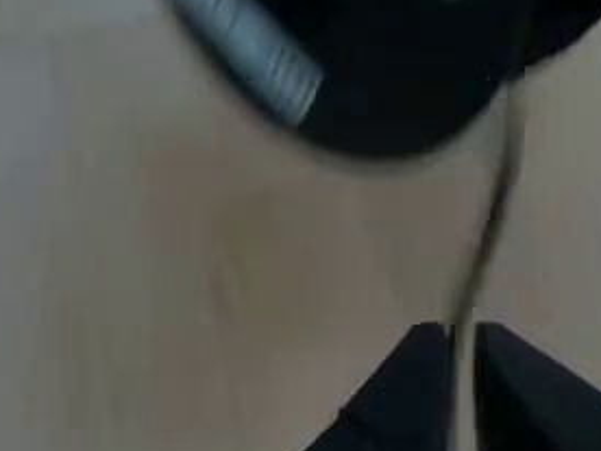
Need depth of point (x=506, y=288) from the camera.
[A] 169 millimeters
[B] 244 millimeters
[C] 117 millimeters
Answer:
A
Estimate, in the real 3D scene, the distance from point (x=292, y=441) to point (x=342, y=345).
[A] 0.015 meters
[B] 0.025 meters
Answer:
B
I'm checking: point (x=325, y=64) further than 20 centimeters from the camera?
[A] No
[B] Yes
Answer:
A
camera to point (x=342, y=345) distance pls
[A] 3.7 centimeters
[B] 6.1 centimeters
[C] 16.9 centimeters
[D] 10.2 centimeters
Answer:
C
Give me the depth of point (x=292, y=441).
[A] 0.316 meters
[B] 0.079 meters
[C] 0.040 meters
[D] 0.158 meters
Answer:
D
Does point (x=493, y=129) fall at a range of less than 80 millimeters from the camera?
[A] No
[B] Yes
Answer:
A
